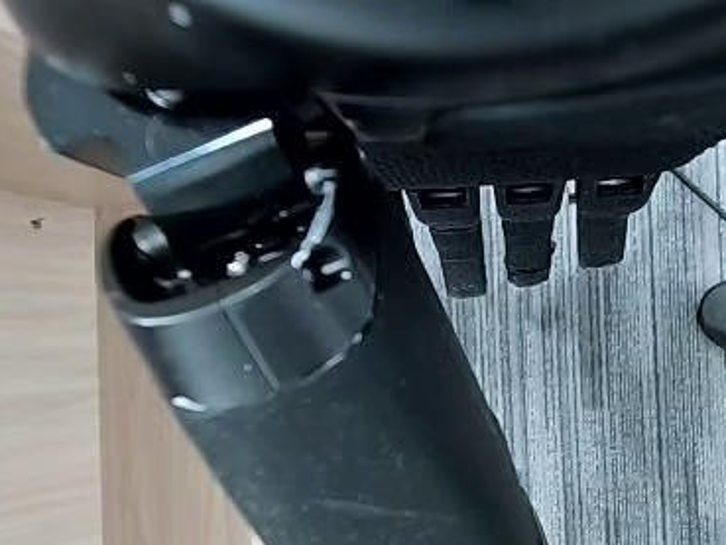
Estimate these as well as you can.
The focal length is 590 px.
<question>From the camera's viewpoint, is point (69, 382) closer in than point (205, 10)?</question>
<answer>No.</answer>
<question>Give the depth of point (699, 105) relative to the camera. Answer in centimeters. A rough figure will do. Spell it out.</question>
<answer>Six centimetres.</answer>
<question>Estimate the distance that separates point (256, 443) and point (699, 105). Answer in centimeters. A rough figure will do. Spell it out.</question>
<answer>Six centimetres.</answer>
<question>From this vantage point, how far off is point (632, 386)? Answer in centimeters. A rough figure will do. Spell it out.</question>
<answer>Fifty-six centimetres.</answer>
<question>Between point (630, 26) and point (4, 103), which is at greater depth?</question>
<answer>Point (4, 103).</answer>
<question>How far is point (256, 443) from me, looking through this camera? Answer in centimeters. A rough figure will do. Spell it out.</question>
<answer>Seven centimetres.</answer>
